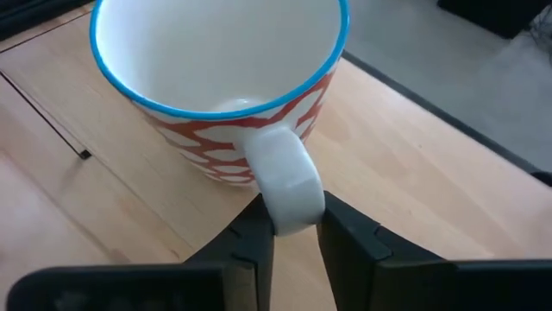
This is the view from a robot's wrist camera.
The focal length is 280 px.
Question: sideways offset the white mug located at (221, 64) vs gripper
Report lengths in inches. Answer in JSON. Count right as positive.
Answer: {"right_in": -1.5}

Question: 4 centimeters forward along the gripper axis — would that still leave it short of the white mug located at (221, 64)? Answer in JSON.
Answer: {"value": true}

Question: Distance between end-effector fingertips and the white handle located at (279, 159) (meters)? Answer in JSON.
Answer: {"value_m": 0.029}

